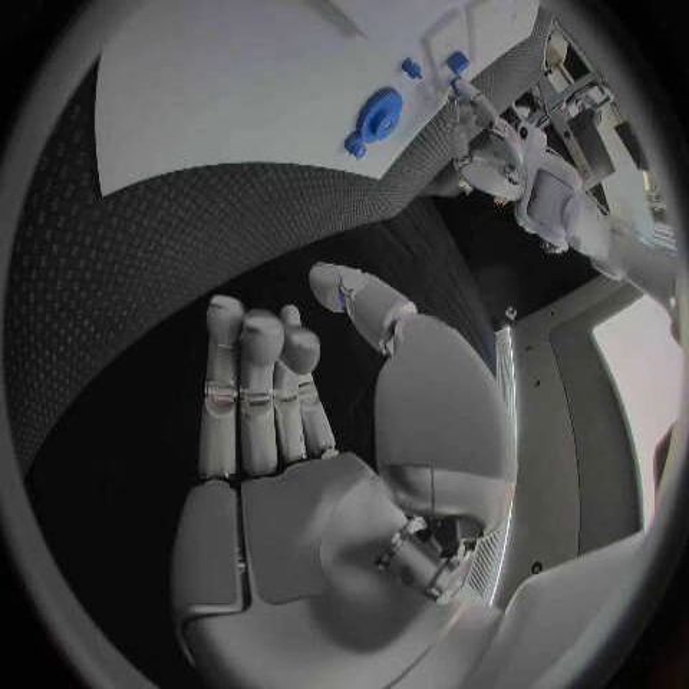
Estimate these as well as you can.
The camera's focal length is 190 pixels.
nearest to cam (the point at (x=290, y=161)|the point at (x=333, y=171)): point at (x=290, y=161)
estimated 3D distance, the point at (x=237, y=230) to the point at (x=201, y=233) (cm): 4.7
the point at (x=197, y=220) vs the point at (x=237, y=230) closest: point at (x=197, y=220)
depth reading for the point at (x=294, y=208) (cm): 24.0
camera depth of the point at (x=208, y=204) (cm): 13.2
